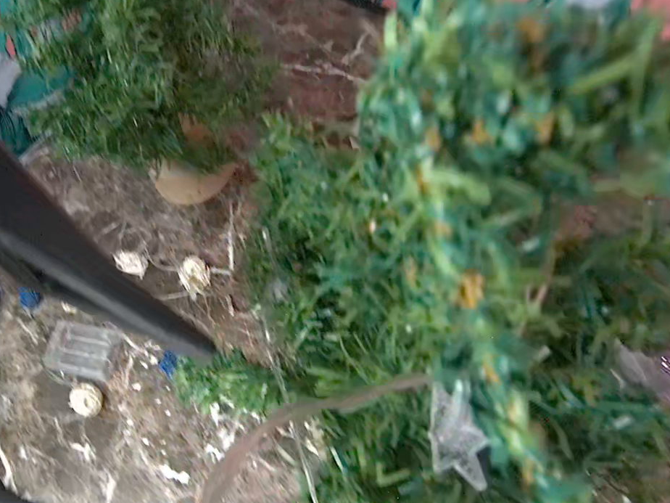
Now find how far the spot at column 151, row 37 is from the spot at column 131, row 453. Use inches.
About 14.0 inches.
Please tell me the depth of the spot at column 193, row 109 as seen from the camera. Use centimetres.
About 42.4 centimetres.
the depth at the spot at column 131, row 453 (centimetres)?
About 44.0 centimetres.
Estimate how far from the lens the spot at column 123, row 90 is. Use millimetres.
About 372 millimetres.
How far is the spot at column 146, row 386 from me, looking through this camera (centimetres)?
About 47.1 centimetres.
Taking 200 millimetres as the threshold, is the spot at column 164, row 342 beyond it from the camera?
No.
